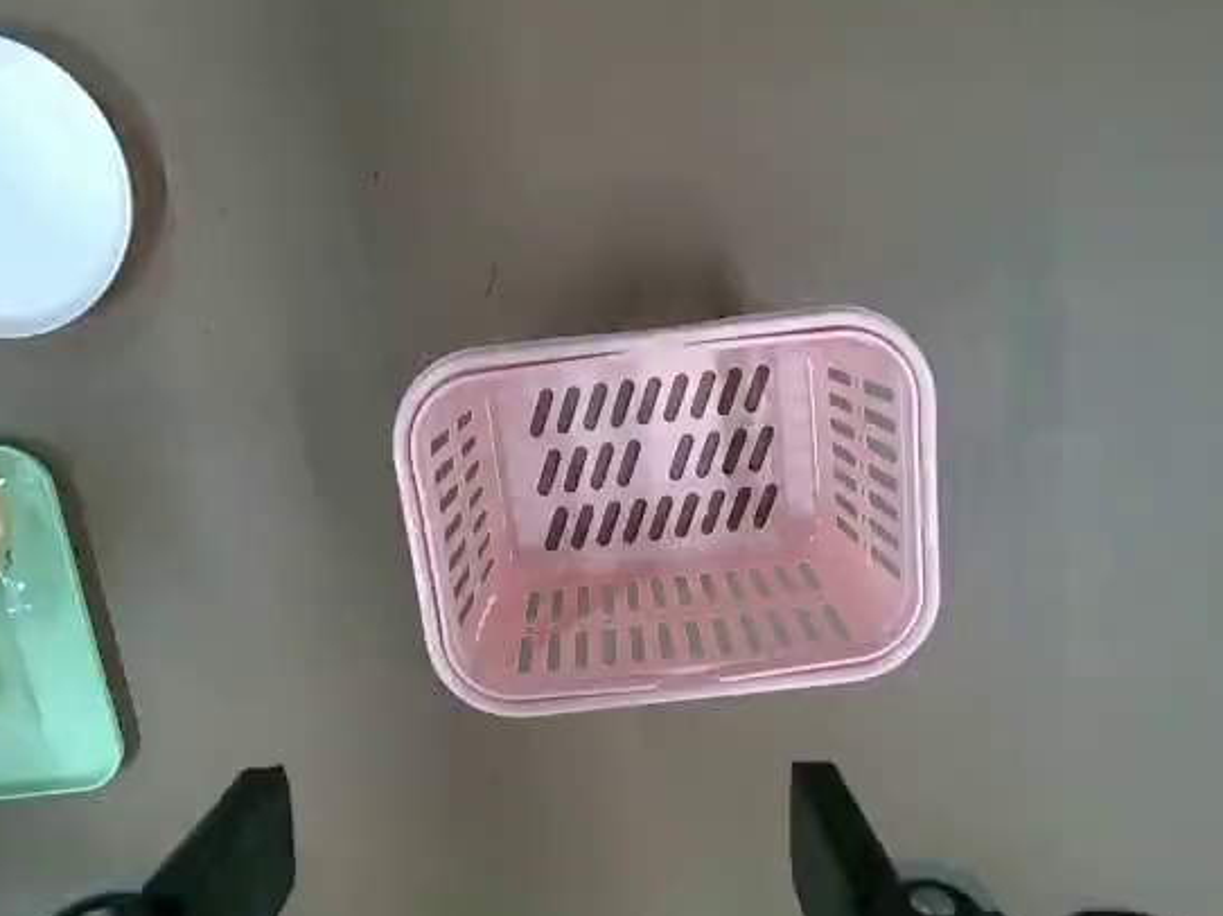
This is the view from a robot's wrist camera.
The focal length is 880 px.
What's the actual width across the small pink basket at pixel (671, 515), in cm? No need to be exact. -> roughly 28 cm
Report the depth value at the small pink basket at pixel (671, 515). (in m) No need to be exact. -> roughly 0.61 m
